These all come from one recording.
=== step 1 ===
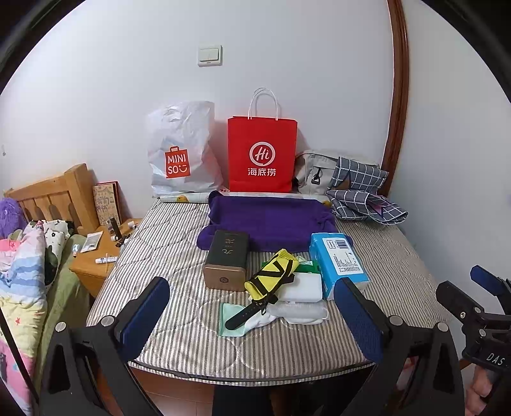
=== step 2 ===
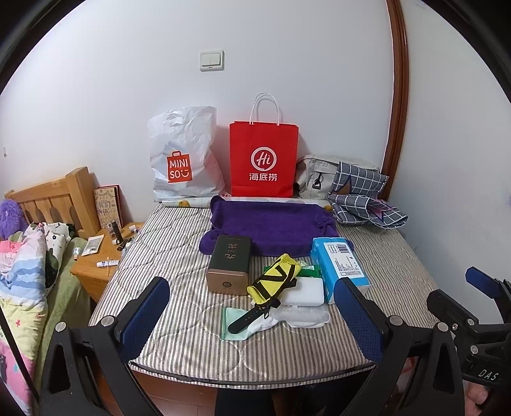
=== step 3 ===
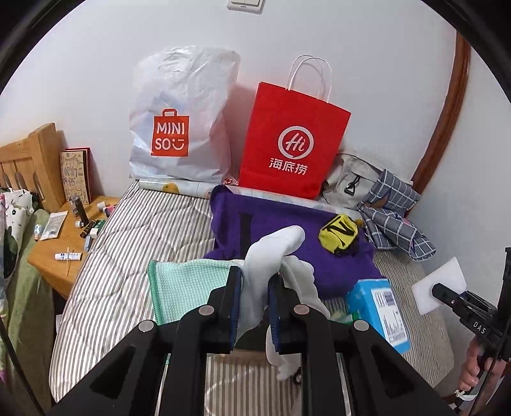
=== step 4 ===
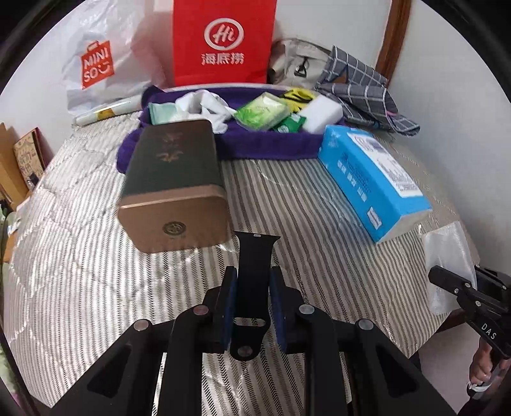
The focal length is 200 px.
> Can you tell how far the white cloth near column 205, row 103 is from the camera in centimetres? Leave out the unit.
27.3
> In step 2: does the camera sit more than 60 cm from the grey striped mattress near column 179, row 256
No
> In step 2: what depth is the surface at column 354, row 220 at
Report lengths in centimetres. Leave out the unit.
58.0
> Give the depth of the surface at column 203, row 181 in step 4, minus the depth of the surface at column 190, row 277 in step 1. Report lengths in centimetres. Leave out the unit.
-27.3
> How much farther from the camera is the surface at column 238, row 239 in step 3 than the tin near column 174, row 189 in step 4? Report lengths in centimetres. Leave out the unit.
25.9
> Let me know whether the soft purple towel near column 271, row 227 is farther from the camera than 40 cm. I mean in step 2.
Yes
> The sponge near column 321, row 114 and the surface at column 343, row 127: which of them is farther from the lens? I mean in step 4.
sponge near column 321, row 114
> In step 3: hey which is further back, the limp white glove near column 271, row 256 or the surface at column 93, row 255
surface at column 93, row 255
